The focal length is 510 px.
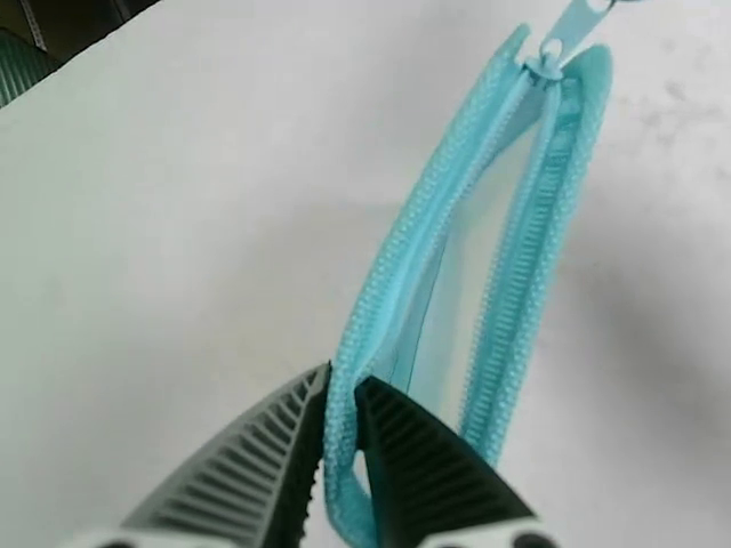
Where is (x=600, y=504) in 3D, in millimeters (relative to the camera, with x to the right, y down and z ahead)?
(126, 122, 277)

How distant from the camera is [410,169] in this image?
32.1cm

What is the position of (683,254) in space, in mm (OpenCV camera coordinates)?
(173, -12, 281)

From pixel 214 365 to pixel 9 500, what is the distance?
186 millimetres

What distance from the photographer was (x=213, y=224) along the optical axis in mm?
351

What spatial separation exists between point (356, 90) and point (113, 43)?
0.196 meters

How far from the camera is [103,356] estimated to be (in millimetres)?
361

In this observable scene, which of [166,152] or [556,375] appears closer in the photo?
[556,375]

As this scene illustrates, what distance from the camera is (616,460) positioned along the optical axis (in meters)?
0.278

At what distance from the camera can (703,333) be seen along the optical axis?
0.275 metres

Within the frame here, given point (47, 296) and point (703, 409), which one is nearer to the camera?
point (703, 409)

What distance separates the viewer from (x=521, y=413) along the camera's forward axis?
11.49 inches

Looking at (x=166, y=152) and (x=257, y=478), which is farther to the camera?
(x=166, y=152)

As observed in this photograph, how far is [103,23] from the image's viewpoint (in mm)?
1339

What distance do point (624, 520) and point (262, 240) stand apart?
0.265 m

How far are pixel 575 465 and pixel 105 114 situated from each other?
39.0 centimetres

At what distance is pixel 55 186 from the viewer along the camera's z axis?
38.5 centimetres
